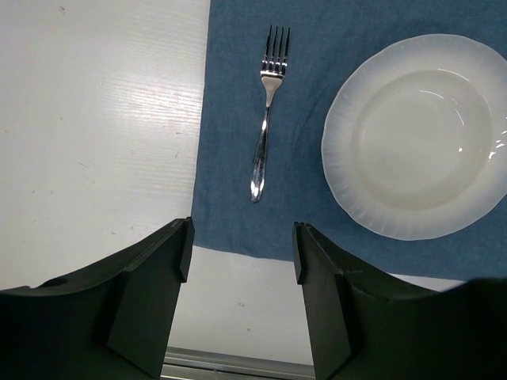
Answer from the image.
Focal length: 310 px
Operator: Would the hand remain short of the cloth seen at [337, 33] following a 13 centimetres forward move along its axis? Return a boolean.
Robot: True
Operator: how far do the fingers have to go forward to get to the fork seen at [273, 67]
Answer in centimeters. Just the number.
Robot: 24
Operator: Report fingertip-to-plate seen at [414, 140] range. Answer in centimeters. Just the number.
Robot: 28
Operator: left or right of the gripper, the cloth seen at [337, 33]?
Robot: right
